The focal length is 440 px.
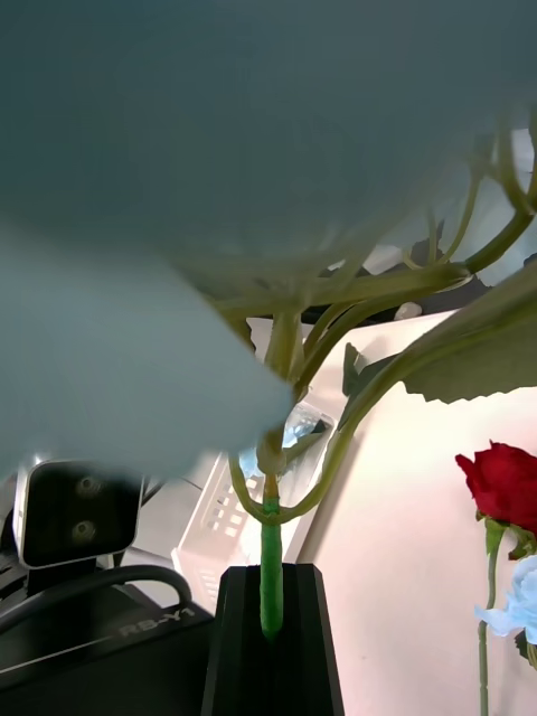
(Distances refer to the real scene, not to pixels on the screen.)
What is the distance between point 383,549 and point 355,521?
7.3 centimetres

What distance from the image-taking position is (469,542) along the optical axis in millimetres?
415

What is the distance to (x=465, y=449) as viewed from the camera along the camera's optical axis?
0.468m

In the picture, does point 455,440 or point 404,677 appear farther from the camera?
point 455,440

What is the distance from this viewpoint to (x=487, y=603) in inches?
14.67

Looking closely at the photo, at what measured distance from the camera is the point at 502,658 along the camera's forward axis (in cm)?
34.2

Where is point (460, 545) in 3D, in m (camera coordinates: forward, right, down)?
(0.422, 0.191, 0.180)

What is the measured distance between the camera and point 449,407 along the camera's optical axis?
0.518 metres

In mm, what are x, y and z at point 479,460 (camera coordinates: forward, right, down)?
(397, 197, 92)

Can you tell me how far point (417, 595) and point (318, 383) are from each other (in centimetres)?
48.3

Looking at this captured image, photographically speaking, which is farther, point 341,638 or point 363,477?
point 363,477

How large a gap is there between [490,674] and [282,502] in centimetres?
44.9

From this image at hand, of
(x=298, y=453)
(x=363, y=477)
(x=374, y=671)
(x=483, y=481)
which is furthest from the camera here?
(x=298, y=453)

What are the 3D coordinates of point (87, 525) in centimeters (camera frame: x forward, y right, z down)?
(16.0, -6.4, 6.1)

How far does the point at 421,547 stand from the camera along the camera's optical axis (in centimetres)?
46.4

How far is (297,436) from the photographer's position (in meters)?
0.779

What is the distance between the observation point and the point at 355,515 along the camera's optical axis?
1.931 ft

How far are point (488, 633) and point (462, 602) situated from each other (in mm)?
34

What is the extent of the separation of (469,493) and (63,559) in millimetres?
403

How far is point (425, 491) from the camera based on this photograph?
1.622ft

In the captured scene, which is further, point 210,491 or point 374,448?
point 210,491

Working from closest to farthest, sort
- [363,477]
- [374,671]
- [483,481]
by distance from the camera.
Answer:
[483,481] < [374,671] < [363,477]

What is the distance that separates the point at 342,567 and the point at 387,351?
32.7 centimetres
